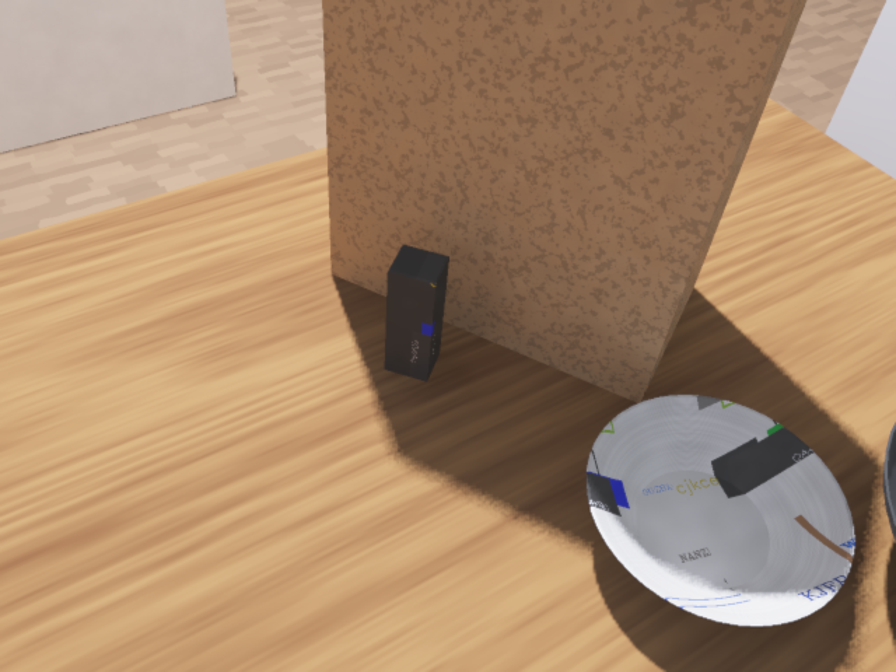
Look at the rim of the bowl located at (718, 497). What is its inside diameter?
about 0.102m
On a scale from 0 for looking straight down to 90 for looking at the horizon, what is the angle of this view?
about 44°
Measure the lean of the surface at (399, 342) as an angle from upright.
about 0°
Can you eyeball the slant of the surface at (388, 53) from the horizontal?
about 90°
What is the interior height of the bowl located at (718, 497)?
about 0.021m
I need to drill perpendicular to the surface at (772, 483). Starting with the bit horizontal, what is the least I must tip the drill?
about 48°
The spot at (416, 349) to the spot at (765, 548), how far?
about 0.169m
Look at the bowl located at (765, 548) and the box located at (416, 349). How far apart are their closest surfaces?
about 0.085m
